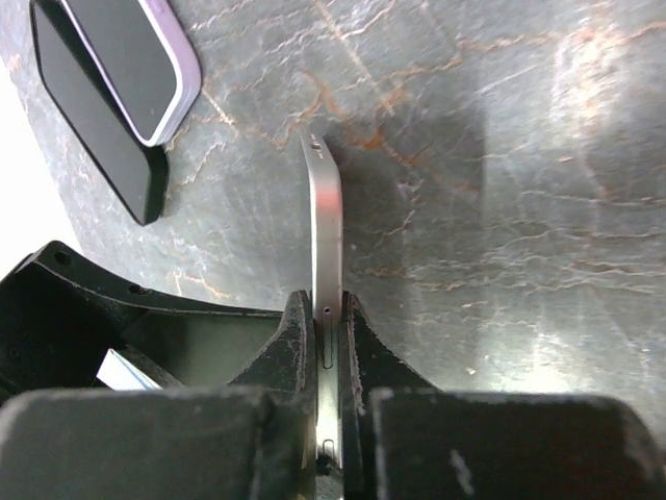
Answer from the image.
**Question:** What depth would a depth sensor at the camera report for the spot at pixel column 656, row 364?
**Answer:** 0.111 m.

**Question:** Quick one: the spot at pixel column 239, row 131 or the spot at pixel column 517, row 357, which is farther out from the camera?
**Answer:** The spot at pixel column 239, row 131.

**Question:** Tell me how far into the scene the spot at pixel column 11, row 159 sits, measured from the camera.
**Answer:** 0.517 m.

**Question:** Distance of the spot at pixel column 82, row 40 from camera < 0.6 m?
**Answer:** Yes.

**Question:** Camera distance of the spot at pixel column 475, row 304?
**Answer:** 0.145 m.

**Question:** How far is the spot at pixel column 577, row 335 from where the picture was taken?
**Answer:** 0.124 m.

